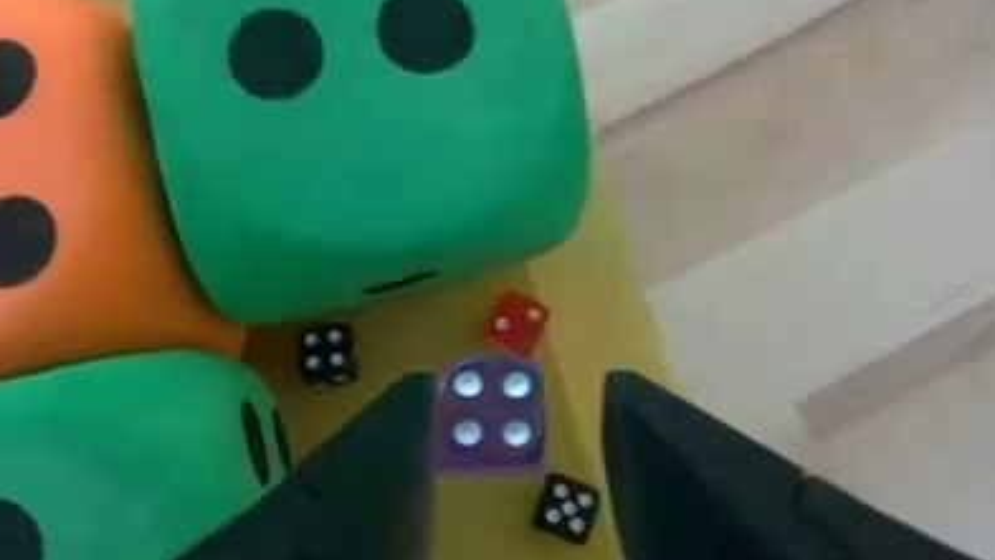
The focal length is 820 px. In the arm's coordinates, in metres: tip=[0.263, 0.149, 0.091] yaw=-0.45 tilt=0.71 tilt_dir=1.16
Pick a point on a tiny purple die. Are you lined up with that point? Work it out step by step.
Tiny purple die: at (497, 437)
Where the gripper would land if lowered vertically: (526, 401)
Gap right in the image ≈ -0.004 m
Gap up in the image ≈ -0.005 m
Image right, in the arm's axes = (cos(yaw), sin(yaw)) = (cos(-0.45), sin(-0.45)) = (0.900, -0.435)
Image up, in the arm's axes = (-sin(yaw), cos(yaw)) = (0.435, 0.900)
Move = gap right × image right + gap up × image up = -0.004 × (0.900, -0.435) + (-0.005) × (0.435, 0.900) = (-0.006, -0.003) m
Goal = tip + move = (0.263, 0.149) + (-0.006, -0.003) = (0.257, 0.146) m
Distance to move = √((-0.006)² + (-0.003)²) = 0.007 m
Lined up (within 0.02 m)? 0.007 < 0.02, so yes
